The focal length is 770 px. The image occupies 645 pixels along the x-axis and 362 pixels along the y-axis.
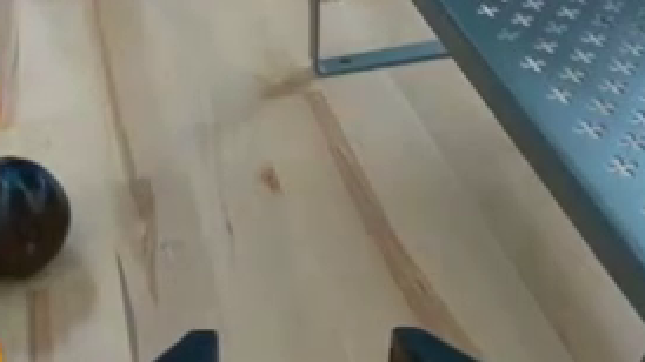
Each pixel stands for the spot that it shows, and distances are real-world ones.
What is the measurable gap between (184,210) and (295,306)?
0.280 feet

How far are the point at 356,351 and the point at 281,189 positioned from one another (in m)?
0.109

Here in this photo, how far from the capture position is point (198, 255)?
36.3 cm

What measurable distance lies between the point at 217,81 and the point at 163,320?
18.7cm

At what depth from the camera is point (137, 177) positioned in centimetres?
40.5

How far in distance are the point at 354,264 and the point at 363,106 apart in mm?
124

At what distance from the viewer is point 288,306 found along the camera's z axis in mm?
340

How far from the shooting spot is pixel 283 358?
0.319m

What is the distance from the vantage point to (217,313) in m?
0.337

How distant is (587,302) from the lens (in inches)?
13.66

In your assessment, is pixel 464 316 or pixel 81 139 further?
pixel 81 139

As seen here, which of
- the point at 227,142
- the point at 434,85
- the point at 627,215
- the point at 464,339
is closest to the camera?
the point at 627,215

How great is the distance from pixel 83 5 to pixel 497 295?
363mm

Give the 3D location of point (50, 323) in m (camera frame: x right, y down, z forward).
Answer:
(-0.123, 0.064, 0.330)

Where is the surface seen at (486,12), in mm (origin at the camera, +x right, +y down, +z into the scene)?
(53, -55, 262)

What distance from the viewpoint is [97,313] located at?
33.5 centimetres

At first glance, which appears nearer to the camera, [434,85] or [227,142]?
[227,142]

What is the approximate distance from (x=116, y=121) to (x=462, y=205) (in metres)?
0.203

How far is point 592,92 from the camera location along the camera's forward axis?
0.749ft

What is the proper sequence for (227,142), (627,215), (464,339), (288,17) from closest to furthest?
1. (627,215)
2. (464,339)
3. (227,142)
4. (288,17)

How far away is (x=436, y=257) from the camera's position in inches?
14.36

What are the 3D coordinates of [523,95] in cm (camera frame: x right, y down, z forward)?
(5.7, -2.4, 22.8)

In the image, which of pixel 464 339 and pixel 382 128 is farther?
pixel 382 128
